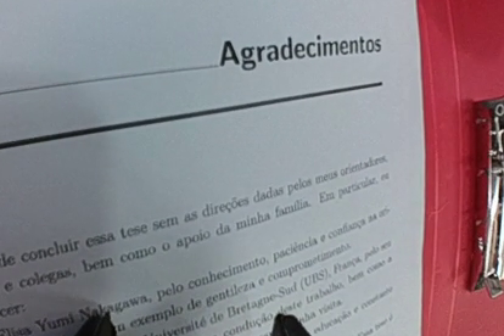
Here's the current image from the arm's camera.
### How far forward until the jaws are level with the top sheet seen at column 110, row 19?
Around 2.9 cm to go.

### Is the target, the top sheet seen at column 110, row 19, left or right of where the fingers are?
Left.

